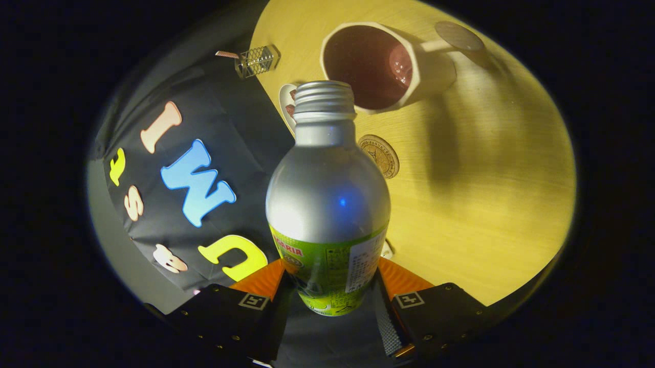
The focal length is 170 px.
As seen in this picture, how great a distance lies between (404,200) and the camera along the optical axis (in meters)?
0.34

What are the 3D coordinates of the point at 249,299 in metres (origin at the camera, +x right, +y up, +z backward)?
(-0.045, -0.068, -0.064)

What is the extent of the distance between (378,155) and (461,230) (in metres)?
0.24

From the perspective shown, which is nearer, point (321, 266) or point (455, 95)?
point (321, 266)

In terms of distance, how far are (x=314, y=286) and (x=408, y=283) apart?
63 millimetres

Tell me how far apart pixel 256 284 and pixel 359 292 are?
77 millimetres

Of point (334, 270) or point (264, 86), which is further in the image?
point (264, 86)

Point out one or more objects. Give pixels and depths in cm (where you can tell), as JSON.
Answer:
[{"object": "round flat disc", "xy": [459, 36]}, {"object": "silver bottle", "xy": [327, 194], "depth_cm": 6.8}, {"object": "white faceted cup", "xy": [381, 66]}, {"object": "small round brown coaster", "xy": [379, 155], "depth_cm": 30.2}, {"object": "wooden table", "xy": [486, 204]}, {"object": "white dish", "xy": [284, 102], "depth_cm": 42.7}]

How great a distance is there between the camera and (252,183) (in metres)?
0.64

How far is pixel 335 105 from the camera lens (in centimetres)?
6.7

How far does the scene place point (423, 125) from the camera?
0.639 feet

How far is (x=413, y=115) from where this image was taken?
0.20 m

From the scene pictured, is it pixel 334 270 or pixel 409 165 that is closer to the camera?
pixel 334 270

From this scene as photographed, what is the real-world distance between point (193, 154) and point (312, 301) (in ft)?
2.54

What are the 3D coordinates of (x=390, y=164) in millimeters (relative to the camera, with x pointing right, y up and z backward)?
(109, 56, -301)

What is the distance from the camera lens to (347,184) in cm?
7.0

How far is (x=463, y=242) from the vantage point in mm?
256

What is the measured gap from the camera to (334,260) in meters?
0.08
